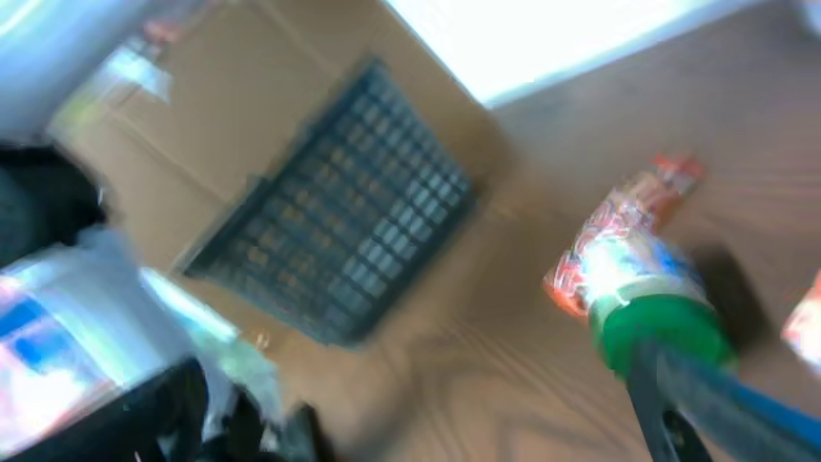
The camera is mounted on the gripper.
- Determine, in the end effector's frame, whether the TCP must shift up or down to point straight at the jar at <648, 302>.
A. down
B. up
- A.
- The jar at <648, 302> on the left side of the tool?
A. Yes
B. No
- B.
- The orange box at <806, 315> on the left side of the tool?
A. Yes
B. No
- B.
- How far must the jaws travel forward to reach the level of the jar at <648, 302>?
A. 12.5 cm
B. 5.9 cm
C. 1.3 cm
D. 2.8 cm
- A.
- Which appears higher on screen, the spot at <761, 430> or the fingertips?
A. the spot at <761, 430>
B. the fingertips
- B.
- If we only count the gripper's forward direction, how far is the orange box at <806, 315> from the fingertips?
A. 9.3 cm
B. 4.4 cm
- A.
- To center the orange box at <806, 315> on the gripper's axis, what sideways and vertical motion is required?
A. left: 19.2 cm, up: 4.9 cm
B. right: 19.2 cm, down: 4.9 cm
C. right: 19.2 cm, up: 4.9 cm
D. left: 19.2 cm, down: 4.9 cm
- B.
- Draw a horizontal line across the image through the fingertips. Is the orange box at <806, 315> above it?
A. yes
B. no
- A.
